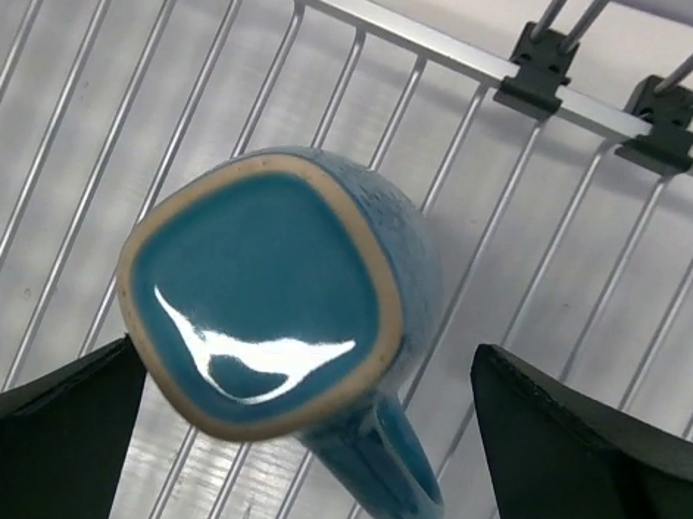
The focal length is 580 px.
Question: Depth of point 446,111 from the viewer? Measure in mm.
Answer: Approximately 254 mm

Question: Point 214,413 — depth? Measure in mm.
Answer: Approximately 105 mm

Question: Give me the depth of point 593,259. Measure in mm.
Answer: Approximately 251 mm

Question: What's the camera's distance to point 336,349? Measure in mm.
Answer: Approximately 103 mm

